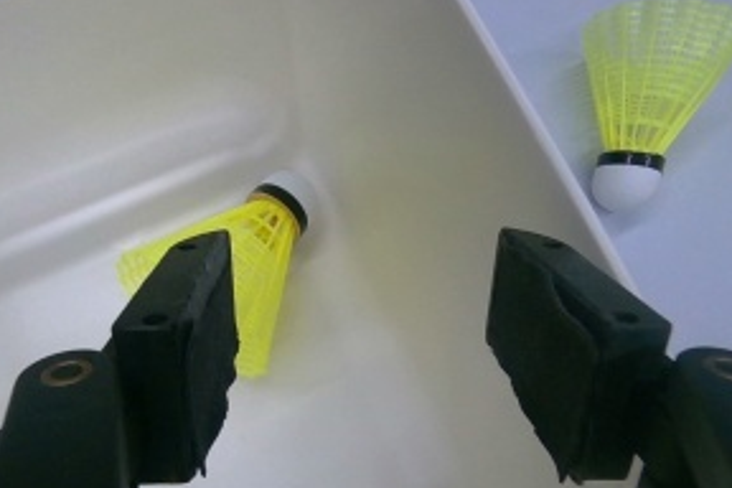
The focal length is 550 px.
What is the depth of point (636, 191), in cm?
23.5
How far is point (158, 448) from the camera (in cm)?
8.1
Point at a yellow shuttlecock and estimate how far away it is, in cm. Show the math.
Pixel: (664, 44)
Opposite edges: (585, 55), (687, 118)
Size in pixels = sqrt((687 - 585)^2 + (118 - 55)^2) = 120 px
Physical size: about 5.0 cm
Depth = focal length * physical size / size in pixels = 550 * 5.0 / 120 = 22.9 cm
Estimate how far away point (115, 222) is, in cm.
23.5
